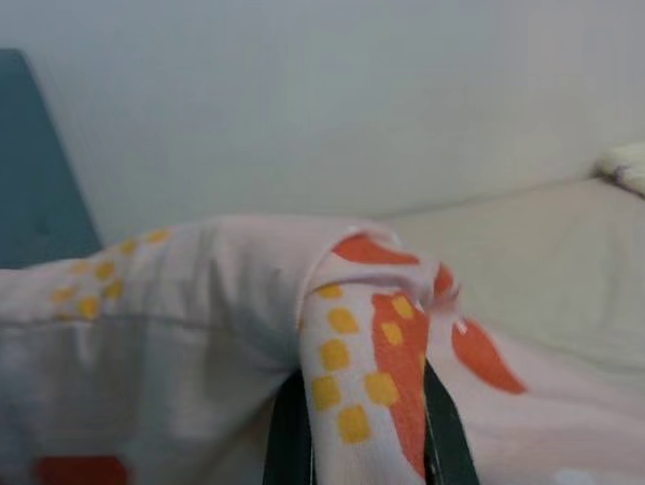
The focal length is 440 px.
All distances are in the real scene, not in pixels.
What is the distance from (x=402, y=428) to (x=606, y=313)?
32.65 inches

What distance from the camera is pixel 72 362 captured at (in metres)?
0.12

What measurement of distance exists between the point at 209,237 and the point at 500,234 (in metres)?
0.94

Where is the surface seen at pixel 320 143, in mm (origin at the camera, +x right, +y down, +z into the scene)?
(-5, -203, 901)

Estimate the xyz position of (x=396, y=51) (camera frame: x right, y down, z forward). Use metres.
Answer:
(0.147, -0.378, 0.863)

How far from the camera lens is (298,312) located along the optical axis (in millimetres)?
84

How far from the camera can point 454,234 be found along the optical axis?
96.7 cm

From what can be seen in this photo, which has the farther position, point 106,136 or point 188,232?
point 106,136

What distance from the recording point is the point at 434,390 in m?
0.07

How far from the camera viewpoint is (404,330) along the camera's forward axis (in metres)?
0.08

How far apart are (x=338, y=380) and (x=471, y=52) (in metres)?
0.98

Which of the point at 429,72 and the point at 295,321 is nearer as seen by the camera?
the point at 295,321

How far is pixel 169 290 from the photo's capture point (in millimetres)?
111

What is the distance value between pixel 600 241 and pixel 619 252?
0.04 m

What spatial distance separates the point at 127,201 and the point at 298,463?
87.2cm

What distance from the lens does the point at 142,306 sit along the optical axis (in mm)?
110

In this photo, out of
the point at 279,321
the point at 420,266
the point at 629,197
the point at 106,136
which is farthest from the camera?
the point at 629,197

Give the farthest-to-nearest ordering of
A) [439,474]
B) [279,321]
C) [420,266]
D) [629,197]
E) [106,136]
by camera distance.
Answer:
[629,197]
[106,136]
[420,266]
[279,321]
[439,474]

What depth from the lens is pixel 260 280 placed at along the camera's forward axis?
9.6 centimetres

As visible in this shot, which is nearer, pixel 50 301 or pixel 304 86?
pixel 50 301

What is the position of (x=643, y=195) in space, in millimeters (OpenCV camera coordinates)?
(772, -113, 1045)

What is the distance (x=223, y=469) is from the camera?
3.94 inches

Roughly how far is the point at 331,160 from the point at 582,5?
62.6 centimetres
